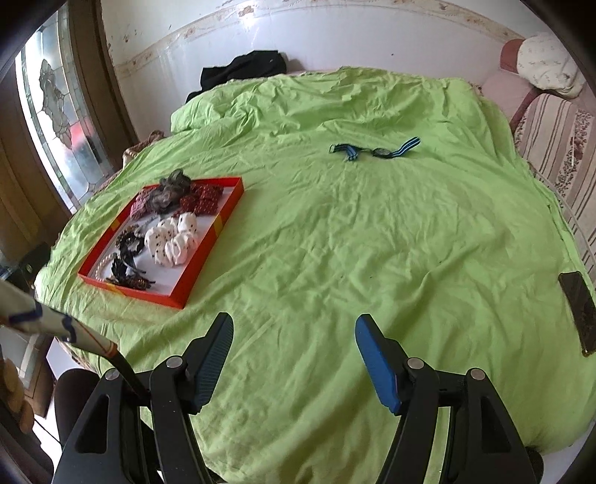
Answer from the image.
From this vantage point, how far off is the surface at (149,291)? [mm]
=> Around 269 mm.
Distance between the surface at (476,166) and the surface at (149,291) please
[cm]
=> About 66.4 cm apart.
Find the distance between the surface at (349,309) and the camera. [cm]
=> Roughly 22.9 cm from the viewpoint.
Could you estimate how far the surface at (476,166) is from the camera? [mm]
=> Estimated at 360 mm.
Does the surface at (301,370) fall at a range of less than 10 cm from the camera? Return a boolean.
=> false
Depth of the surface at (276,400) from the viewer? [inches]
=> It's 6.9 in away.
